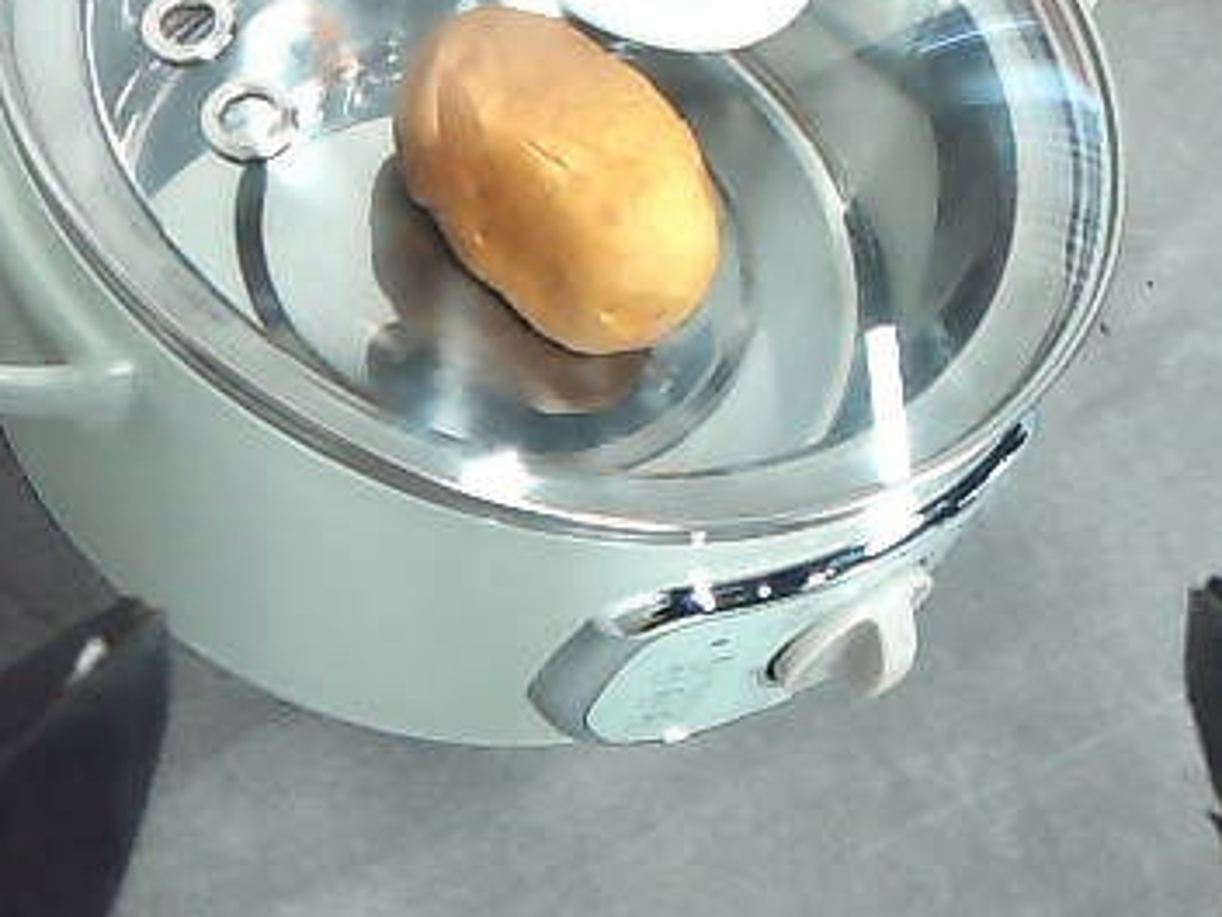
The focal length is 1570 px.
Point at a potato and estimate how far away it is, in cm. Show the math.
Pixel: (560, 175)
Opposite edges: (426, 42), (693, 310)
Size in pixels = sqrt((693 - 426)^2 + (310 - 42)^2) = 378 px
Actual size: about 9.0 cm
Distance from the camera = focal length * actual size / size in pixels = 1570 * 9.0 / 378 = 37.4 cm
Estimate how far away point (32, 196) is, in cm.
27.4
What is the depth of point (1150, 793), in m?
0.434
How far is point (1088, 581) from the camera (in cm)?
46.6
